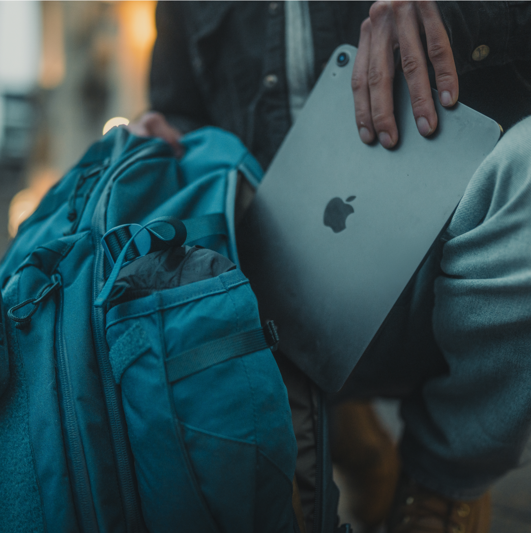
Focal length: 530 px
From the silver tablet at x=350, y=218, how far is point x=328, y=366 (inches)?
4.3 inches
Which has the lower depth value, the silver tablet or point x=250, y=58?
The silver tablet
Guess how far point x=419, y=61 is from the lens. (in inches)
14.5 inches
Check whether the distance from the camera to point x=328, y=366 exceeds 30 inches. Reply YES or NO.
NO
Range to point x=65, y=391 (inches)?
13.5 inches
